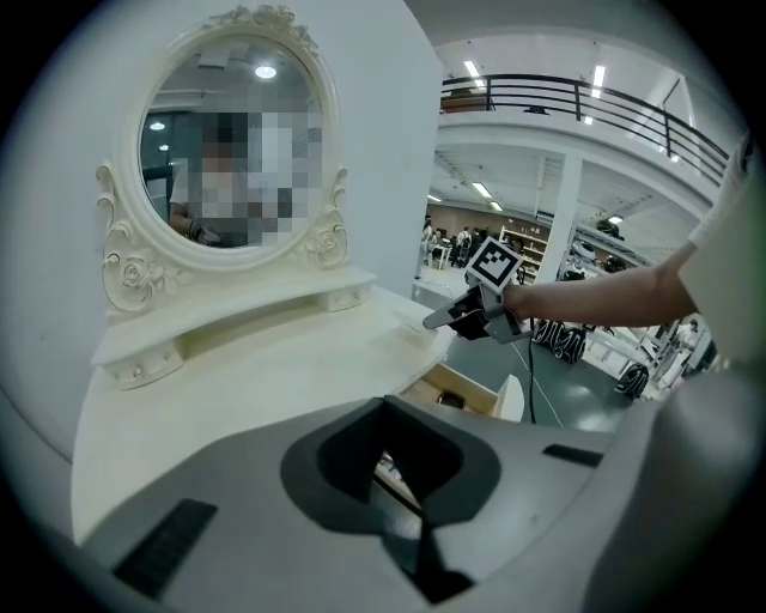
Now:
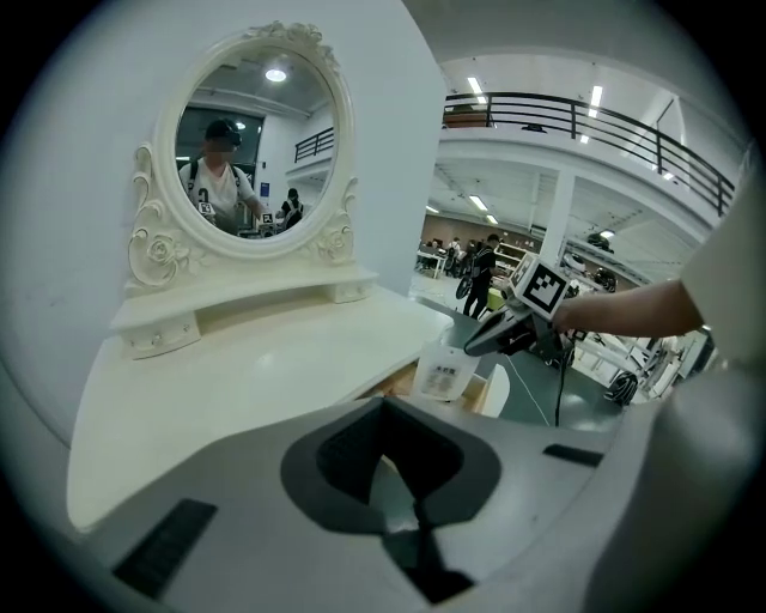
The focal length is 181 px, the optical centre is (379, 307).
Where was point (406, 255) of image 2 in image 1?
[407, 251]
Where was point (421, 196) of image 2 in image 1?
[421, 187]
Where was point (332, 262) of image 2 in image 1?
[323, 266]
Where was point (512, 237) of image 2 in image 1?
[518, 224]
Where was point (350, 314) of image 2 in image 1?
[345, 324]
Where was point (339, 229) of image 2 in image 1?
[329, 228]
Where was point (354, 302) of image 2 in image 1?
[350, 309]
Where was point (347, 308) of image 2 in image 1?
[343, 317]
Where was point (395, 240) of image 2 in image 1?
[395, 235]
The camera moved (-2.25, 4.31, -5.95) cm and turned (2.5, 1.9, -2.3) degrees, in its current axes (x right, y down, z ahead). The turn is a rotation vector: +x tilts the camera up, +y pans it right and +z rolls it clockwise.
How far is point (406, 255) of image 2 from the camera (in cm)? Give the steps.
Match in image 1: (407, 251)
Lens distortion: small
Without the rotation = (407, 251) rotated by (-2.5, -1.9, 2.3) degrees = (403, 261)
Disparity in y = 261 - 255 = 6 px, too small to triangulate
Depth ≈ 101.9 cm
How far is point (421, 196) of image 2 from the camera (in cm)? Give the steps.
Match in image 1: (421, 187)
Lens distortion: too large to triangulate
Depth ≈ 92.6 cm
